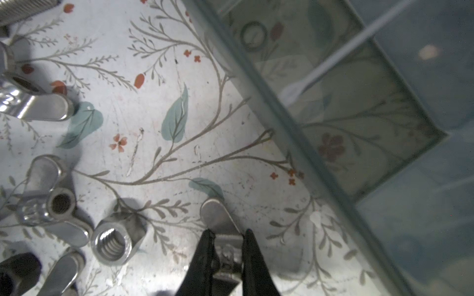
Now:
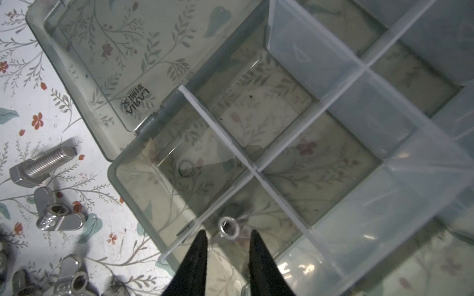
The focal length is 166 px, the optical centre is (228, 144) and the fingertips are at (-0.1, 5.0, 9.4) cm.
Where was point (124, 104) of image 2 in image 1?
out of view
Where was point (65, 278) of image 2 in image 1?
[37, 192]
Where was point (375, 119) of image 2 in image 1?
out of view
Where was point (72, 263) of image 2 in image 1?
[51, 169]
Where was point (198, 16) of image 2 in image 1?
out of view
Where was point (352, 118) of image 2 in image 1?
out of view
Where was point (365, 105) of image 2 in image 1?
out of view
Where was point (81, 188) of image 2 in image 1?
[66, 59]
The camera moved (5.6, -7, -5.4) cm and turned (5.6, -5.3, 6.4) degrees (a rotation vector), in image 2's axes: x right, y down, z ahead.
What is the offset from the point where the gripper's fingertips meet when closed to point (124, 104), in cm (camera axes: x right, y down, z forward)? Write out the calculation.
Same point in image 1: out of view, so can't triangulate
Estimated depth ~ 14.4 cm
Right of the camera ~ -9.0 cm
Down from the camera ~ -3.2 cm
Offset = (right, down, depth) - fingertips = (-9.0, -3.2, 14.4) - (-0.1, 5.0, 9.4) = (-8.9, -8.2, 5.0) cm
Between the fingers? no
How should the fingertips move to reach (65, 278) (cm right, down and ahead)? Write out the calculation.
Same point in image 1: (37, 192)
Lens distortion: small, but non-square pixels can throw off triangulation
Estimated depth ~ 15.2 cm
Right of the camera ~ -14.9 cm
Down from the camera ~ 11.6 cm
Offset = (right, down, depth) - fingertips = (-14.9, 11.6, 15.2) - (-0.1, 5.0, 9.4) = (-14.8, 6.6, 5.8) cm
Between the fingers? no
